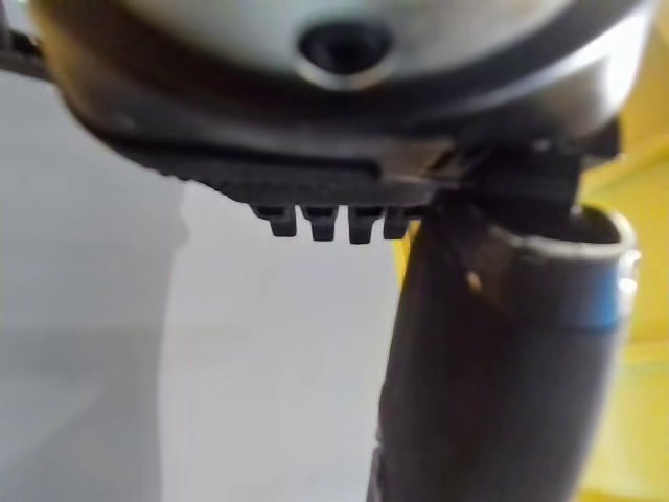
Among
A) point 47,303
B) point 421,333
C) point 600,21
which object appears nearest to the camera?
point 600,21

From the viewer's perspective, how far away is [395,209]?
9.7 centimetres

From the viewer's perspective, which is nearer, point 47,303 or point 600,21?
point 600,21

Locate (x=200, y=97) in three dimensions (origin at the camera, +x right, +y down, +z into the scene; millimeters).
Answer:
(-19, -22, 40)

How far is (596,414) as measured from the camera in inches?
1.70

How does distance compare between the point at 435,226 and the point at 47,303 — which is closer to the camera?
the point at 435,226

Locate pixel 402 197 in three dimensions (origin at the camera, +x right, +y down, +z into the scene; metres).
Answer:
(0.011, -0.015, 0.064)

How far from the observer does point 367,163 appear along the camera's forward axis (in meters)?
0.048

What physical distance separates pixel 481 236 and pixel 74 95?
6.0 centimetres

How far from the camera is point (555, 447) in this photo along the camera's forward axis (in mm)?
44

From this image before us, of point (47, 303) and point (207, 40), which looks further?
point (47, 303)

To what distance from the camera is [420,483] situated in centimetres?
6.3

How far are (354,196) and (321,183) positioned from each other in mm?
10

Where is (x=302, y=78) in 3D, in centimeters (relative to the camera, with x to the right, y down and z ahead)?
(-0.6, -2.4, 4.0)

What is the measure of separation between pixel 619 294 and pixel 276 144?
0.051 metres

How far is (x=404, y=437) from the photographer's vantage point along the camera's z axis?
63 mm

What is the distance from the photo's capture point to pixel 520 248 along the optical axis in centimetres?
4.3

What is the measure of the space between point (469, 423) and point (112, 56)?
70 mm

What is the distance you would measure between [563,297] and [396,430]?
0.041 metres

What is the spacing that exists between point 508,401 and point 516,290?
0.016 meters

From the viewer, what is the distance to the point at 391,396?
0.064 m

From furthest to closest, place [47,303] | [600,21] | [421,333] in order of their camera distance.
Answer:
[47,303]
[421,333]
[600,21]

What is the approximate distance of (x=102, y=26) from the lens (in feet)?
0.117
